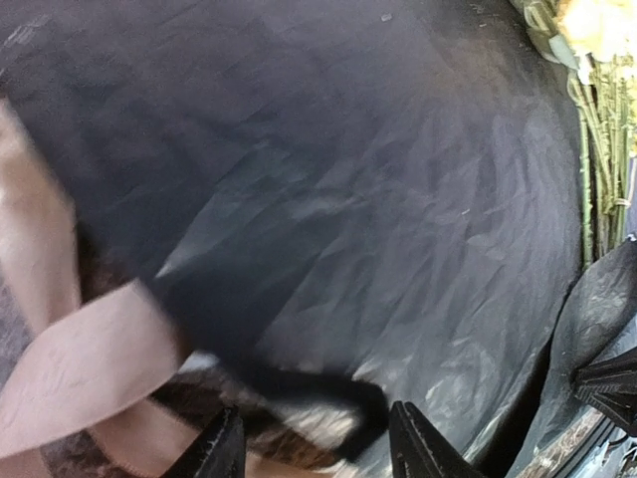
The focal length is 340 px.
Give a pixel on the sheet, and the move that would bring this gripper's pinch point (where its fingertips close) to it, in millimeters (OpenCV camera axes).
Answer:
(348,199), offset (10, -67, 14)

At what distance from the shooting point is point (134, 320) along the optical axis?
0.232 ft

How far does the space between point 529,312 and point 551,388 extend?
8.2 centimetres

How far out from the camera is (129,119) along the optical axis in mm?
79

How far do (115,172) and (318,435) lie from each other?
0.341ft

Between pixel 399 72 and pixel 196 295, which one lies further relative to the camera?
pixel 399 72

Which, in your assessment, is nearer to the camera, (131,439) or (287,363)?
(131,439)

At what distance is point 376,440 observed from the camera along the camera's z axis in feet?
0.377

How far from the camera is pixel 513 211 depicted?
5.81 inches

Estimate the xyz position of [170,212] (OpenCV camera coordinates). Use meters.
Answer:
(-0.037, -0.007, 0.085)

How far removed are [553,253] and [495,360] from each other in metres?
0.078

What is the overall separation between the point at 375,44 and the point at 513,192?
0.320 feet

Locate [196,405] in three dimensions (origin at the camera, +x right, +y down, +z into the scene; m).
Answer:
(-0.033, 0.048, 0.088)

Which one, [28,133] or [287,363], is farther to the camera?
[287,363]

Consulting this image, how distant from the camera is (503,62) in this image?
148 mm

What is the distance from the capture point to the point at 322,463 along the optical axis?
0.106m

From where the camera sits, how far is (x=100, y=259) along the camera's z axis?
7.7cm

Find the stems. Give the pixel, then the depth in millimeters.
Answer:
(597, 149), 195 millimeters

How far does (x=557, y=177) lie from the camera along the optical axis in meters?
0.171
